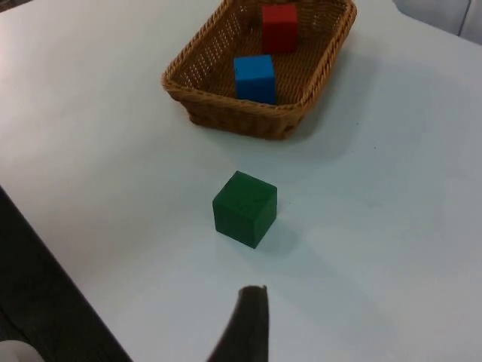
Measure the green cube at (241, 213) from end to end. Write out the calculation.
Physical size ≈ 6.7 cm
Endpoints: (230, 237), (258, 179)
Size in pixels = sqrt((258 - 230)^2 + (237 - 179)^2) = 64 px
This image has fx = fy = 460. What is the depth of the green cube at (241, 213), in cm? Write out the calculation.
Distance from the camera = focal length * physical size / size in pixels = 460 * 6.7 / 64 = 48.2 cm
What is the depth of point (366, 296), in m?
0.435
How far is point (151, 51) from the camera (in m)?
0.730
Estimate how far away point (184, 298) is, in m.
0.441
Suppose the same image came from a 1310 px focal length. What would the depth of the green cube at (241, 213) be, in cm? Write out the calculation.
Distance from the camera = focal length * physical size / size in pixels = 1310 * 6.7 / 64 = 137.1 cm
